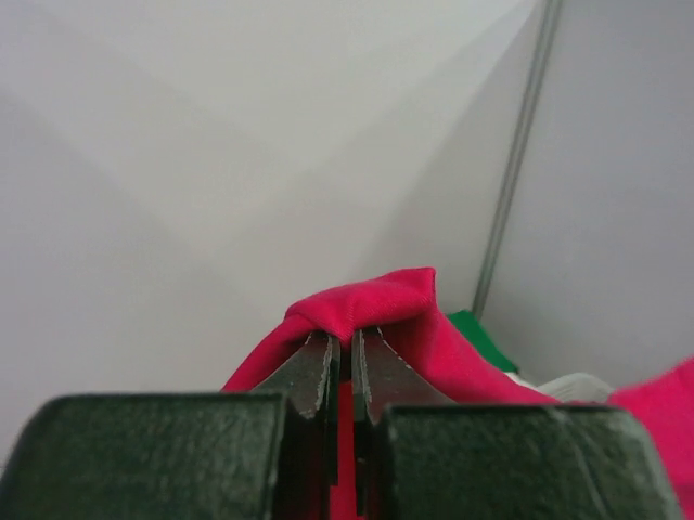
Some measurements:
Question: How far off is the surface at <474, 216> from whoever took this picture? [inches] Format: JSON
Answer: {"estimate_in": 44}

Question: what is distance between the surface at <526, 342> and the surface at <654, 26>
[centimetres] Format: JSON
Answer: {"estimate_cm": 74}

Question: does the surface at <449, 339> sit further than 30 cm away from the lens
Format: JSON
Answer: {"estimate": false}

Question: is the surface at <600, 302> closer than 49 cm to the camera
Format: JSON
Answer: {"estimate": false}

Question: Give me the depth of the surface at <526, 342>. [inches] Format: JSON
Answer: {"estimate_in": 44}

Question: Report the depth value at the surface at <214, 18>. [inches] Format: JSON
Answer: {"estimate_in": 24}

